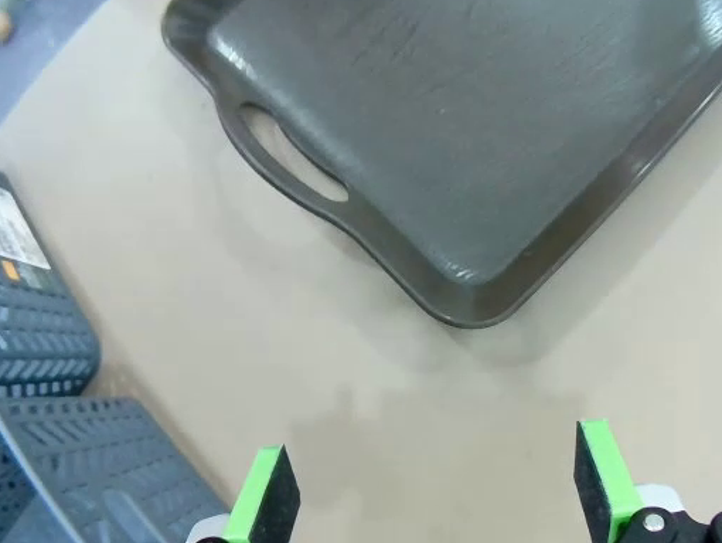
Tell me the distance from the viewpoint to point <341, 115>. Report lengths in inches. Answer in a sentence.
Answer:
Measured from the camera, point <341, 115> is 11.3 in away.
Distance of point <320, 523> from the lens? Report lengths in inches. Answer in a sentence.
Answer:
The camera sees point <320, 523> at a depth of 10.5 in.
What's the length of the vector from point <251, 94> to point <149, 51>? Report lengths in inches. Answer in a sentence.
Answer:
The actual distance between point <251, 94> and point <149, 51> is close to 4.1 in.
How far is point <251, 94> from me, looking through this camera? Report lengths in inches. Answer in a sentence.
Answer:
The camera sees point <251, 94> at a depth of 11.6 in.
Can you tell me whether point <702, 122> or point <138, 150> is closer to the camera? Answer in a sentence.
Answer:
Of point <702, 122> and point <138, 150>, the lower depth value goes to point <702, 122>.
